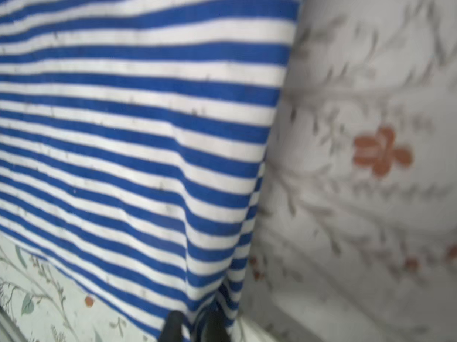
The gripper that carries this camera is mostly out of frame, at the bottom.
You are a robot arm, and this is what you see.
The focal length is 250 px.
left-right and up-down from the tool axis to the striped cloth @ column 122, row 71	left by 2.8 cm / up by 8.2 cm
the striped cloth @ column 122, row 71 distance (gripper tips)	9.5 cm
